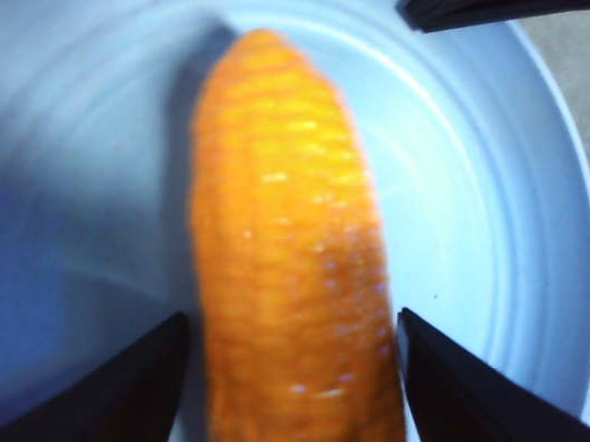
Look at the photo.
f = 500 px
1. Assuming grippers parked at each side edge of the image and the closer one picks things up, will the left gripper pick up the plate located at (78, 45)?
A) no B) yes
B
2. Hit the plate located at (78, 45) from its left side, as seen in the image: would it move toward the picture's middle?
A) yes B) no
A
